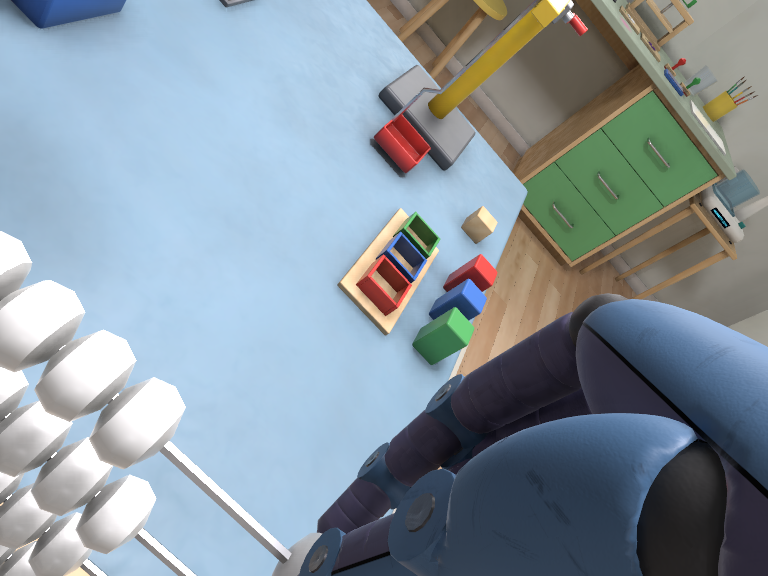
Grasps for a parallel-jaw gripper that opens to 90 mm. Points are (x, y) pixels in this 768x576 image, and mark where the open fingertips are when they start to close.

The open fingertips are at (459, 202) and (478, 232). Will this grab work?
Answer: No

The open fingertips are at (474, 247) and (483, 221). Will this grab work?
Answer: Yes

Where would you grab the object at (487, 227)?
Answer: [[461, 214], [486, 241]]

